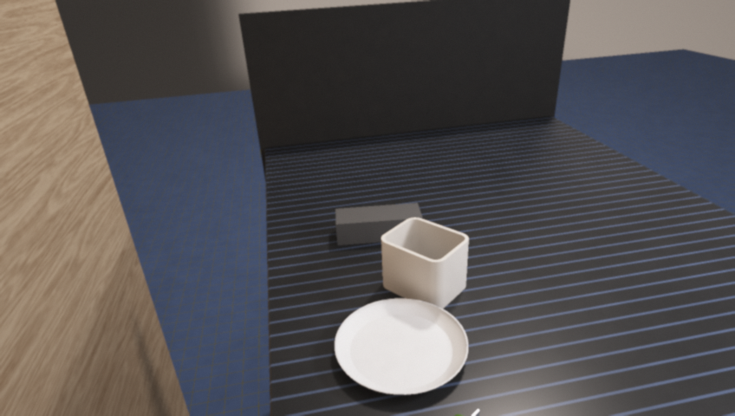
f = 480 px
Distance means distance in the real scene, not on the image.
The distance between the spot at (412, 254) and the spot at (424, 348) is 10.0 cm.
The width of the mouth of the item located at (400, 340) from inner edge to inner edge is 13.0 cm.
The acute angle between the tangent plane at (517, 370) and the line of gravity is 90°.
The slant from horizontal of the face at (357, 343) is 0°.
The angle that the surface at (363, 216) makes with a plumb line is 90°.
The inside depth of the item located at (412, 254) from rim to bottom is 6.2 cm.
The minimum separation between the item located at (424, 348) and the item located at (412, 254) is 0.5 cm.
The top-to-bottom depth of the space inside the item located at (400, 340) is 1.0 cm.
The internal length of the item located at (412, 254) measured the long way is 7.7 cm.
